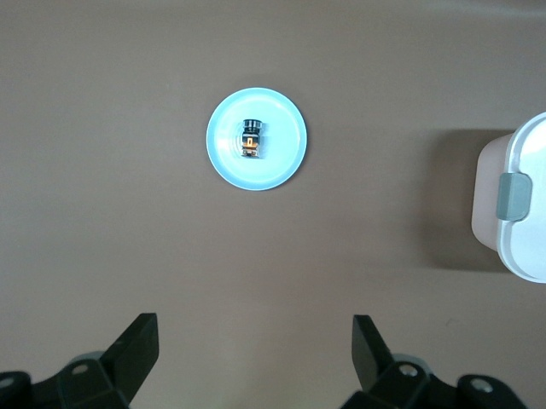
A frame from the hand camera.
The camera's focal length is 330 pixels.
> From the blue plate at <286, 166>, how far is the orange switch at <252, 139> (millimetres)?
They're about 80 millimetres apart.
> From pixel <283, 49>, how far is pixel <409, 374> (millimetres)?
They're about 603 millimetres apart.
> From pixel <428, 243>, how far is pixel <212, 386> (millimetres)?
They're about 521 millimetres apart.
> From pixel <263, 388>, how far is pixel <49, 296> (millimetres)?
They're about 488 millimetres apart.
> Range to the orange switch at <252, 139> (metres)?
Around 0.589 metres.
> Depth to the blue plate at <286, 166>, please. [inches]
It's roughly 24.1 inches from the lens.
